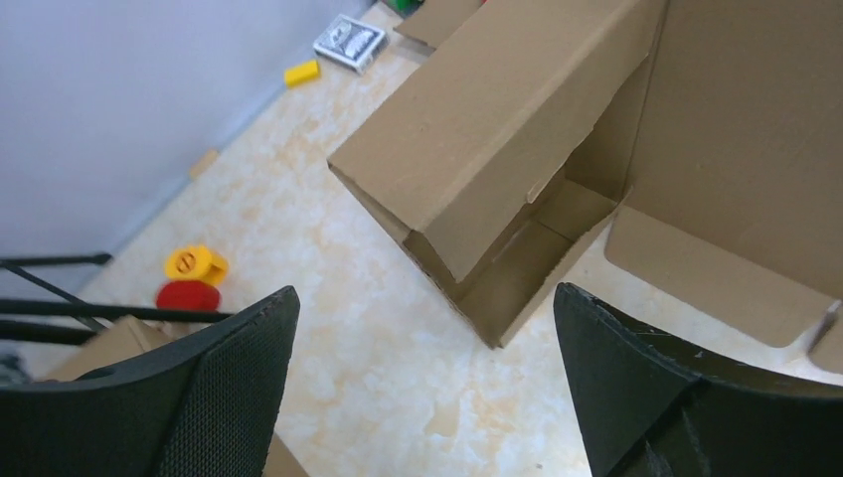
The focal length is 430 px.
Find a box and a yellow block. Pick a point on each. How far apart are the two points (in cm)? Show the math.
Box: at (130, 338), depth ~ 35.8 cm
Yellow block: at (302, 74), depth ~ 59.5 cm
Gap across the image ~ 32.2 cm
Depth gap = 59.5 - 35.8 = 23.7 cm
Total distance = sqrt(gap across the image**2 + depth gap**2) = sqrt(32.2**2 + 23.7**2) = 40.0 cm
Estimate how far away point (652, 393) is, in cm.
8.4
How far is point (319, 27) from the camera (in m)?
0.62
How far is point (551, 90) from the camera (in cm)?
18.3
